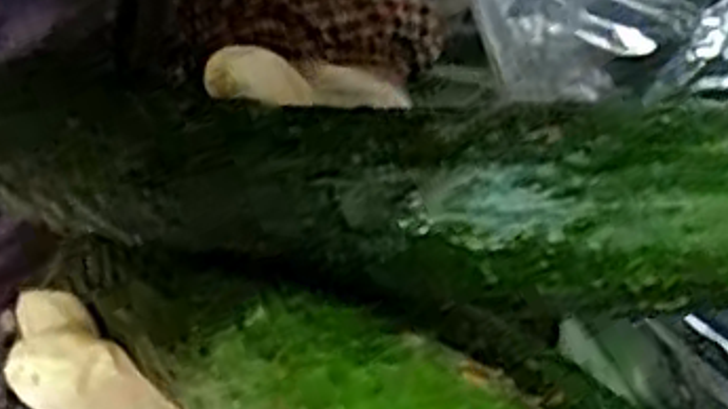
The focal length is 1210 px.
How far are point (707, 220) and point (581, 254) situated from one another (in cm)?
2.4

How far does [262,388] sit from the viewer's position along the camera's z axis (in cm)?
22.0

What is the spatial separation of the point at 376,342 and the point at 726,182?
6.5cm

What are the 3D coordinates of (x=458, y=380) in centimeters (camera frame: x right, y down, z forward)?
(1.5, 2.8, 19.2)

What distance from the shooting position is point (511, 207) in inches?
8.57

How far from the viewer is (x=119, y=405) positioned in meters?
0.279

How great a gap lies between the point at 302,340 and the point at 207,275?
5.3 cm

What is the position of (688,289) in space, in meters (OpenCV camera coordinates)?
(0.056, 0.015, 0.209)

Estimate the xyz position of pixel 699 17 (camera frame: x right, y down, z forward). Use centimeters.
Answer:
(7.1, -3.9, 25.0)

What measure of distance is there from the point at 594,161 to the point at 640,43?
0.049 m

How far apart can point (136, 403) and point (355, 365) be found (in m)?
0.094

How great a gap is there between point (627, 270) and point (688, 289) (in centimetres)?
1.1

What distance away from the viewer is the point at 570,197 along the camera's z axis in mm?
213

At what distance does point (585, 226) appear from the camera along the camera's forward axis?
0.212 metres

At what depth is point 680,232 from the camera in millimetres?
204

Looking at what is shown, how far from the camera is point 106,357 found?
0.282m

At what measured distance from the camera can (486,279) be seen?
22.9 cm

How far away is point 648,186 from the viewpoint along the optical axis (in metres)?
0.206
